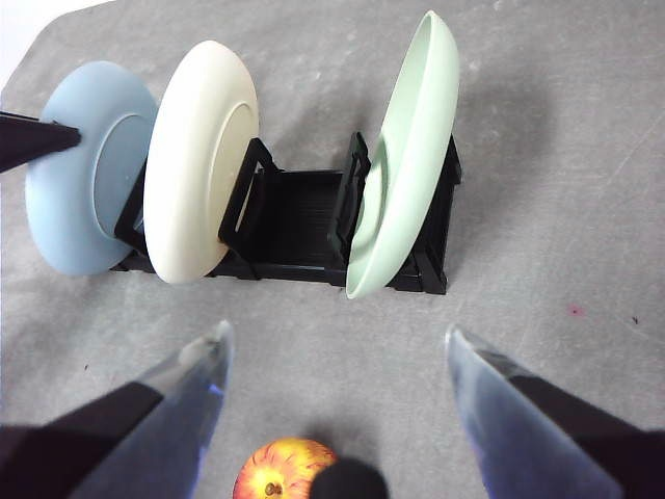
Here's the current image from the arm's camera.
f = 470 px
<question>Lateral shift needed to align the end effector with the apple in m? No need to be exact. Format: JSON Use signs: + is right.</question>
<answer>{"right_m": -0.04}</answer>
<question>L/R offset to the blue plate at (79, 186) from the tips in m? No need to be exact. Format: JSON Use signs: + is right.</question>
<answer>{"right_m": -0.21}</answer>
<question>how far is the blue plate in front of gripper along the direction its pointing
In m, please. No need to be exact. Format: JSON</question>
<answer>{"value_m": 0.26}</answer>
